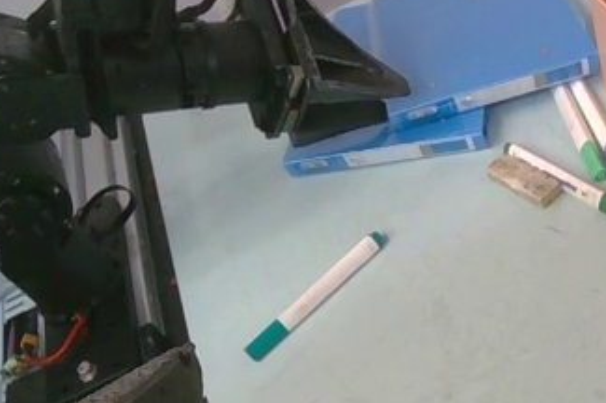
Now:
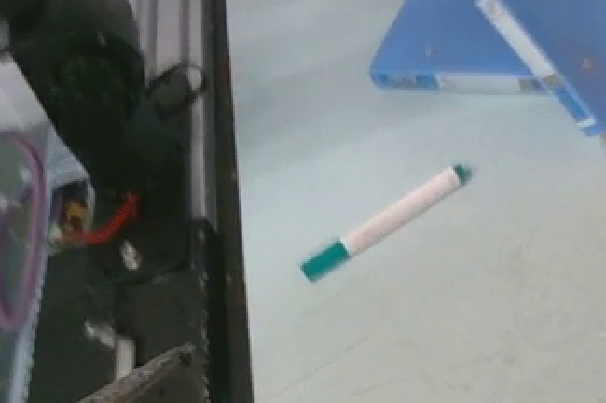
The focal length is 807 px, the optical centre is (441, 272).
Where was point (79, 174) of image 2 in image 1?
[26, 304]
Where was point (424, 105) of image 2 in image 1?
[337, 185]
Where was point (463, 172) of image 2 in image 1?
[380, 238]
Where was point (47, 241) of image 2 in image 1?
[4, 372]
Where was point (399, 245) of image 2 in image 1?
[333, 313]
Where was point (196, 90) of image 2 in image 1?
[127, 209]
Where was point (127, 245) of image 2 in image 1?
[82, 361]
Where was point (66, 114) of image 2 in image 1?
[5, 250]
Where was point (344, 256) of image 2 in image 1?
[283, 333]
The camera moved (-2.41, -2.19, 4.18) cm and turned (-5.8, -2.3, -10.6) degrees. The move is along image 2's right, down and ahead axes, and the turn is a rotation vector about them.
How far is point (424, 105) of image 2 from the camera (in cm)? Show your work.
Same point in image 1: (337, 185)
Lens distortion: small
Without the rotation = (337, 185) rotated by (5.8, 2.3, 10.6) degrees = (394, 87)
Disparity in x = 394 − 424 = -30 px
Pixels from centre = 394 − 441 = -47 px
Depth = (focal length × move right − pixels from centre × move ahead) / disparity = (807 × (-2.41) − (-47) × 4.18) / (-30) = (-1944.87 − (-196.46)) / (-30) = -1748.41 / (-30) = 58.3 cm
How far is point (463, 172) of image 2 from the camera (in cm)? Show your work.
Same point in image 1: (380, 238)
Lens distortion: small
Without the rotation = (380, 238) rotated by (5.8, 2.3, 10.6) degrees = (427, 148)
Disparity in x = 427 − 463 = -36 px
Pixels from centre = 427 − 441 = -14 px
Depth = (focal length × move right − pixels from centre × move ahead) / disparity = (807 × (-2.41) − (-14) × 4.18) / (-36) = (-1944.87 − (-58.52)) / (-36) = -1886.35 / (-36) = 52.4 cm
